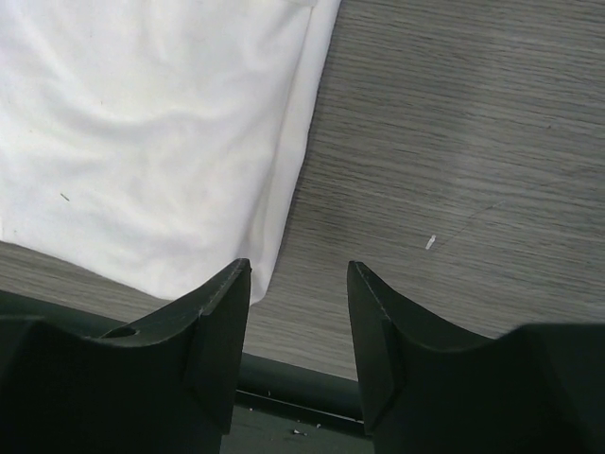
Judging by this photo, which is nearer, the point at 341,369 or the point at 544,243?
the point at 544,243

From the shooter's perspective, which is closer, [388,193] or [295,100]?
[295,100]

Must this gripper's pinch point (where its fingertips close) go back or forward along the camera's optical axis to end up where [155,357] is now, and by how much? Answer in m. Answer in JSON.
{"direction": "back", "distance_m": 0.092}

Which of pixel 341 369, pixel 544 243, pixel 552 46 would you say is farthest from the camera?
pixel 341 369

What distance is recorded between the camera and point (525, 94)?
0.18 meters

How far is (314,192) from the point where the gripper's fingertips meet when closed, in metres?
0.06

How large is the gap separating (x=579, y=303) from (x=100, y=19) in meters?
0.28

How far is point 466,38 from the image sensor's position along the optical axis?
0.17m

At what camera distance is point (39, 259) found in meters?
0.23

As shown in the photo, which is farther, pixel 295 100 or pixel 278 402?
pixel 278 402

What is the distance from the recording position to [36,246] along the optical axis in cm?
21.2

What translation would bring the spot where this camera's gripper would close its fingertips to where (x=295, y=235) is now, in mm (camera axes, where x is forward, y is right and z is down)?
(59, -2, -13)

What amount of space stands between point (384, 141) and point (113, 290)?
0.19 meters

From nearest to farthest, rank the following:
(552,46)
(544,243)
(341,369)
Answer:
(552,46)
(544,243)
(341,369)

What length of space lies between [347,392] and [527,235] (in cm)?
13.8

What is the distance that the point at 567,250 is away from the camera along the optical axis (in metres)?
0.19

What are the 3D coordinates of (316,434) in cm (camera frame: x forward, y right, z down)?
(23.8, 0.8, 13.5)

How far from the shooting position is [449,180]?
0.625ft

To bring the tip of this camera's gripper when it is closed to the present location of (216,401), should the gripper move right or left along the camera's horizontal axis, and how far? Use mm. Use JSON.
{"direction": "left", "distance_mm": 20}

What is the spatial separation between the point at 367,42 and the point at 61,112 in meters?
0.16

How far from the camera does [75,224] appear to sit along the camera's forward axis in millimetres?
203

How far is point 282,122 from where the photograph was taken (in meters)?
0.18

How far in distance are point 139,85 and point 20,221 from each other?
0.11 meters

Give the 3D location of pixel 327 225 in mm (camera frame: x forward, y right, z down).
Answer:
(205, 13, -1)

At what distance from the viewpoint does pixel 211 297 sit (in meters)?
0.10

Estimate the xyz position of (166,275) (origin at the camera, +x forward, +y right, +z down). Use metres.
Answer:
(0.203, -0.076, 0.027)

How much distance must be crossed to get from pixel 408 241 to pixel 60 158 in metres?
0.19
